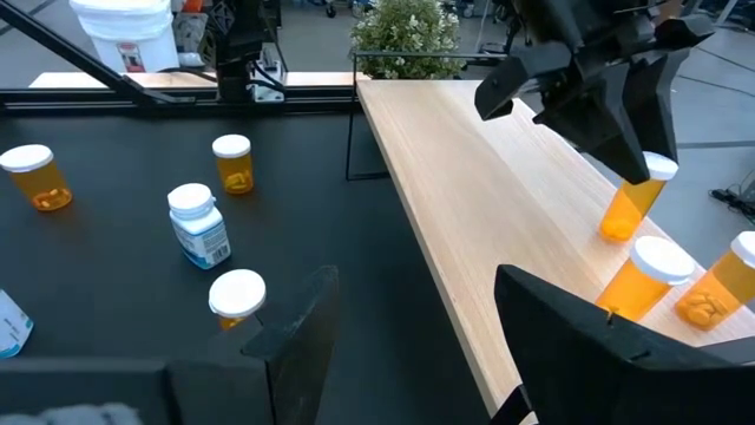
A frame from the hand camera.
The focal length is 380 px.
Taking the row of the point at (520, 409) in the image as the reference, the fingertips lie above it.
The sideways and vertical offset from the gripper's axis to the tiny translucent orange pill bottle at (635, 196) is 0.161m to the right and 0.023m down.
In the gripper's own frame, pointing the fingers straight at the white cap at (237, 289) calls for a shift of 0.128m to the left and 0.114m down.
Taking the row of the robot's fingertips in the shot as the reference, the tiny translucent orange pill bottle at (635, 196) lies above it.
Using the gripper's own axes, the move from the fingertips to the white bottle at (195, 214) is 0.190m to the left, 0.075m down and 0.251m forward.
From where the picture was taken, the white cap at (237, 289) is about 0.315m away.
